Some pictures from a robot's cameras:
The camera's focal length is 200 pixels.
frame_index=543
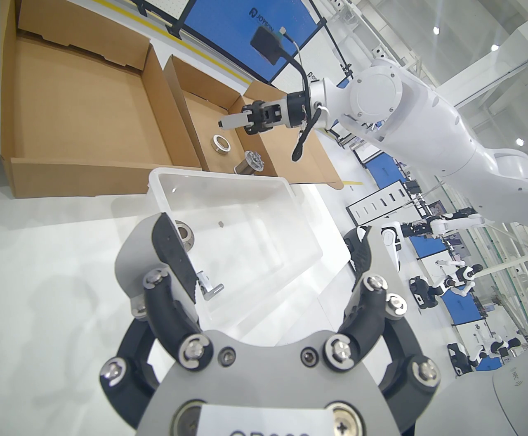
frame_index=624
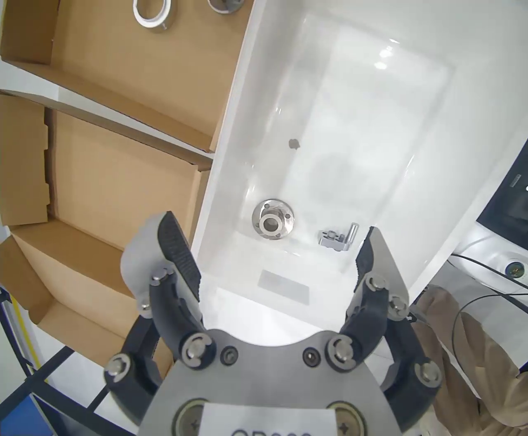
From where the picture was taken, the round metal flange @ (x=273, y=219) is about two hundred sixty-two millimetres away.
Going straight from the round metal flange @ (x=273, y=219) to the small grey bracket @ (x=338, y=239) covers ninety millimetres.
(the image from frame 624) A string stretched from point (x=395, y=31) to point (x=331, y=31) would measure sixty-two millimetres.
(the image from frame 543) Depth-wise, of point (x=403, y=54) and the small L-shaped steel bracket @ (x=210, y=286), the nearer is the small L-shaped steel bracket @ (x=210, y=286).
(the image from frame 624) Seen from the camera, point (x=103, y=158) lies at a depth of two hundred seventy-five millimetres.
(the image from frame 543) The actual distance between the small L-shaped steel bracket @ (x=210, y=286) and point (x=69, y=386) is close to one hundred eighty-six millimetres.
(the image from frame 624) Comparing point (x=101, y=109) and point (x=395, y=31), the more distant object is point (x=101, y=109).
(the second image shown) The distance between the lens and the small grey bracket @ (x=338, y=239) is two hundred sixty-two millimetres.
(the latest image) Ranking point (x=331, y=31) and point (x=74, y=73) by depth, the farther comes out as point (x=74, y=73).
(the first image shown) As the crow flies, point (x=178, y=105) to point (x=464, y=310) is five thousand two hundred forty millimetres.
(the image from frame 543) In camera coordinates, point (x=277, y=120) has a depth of three hundred twenty-nine millimetres.
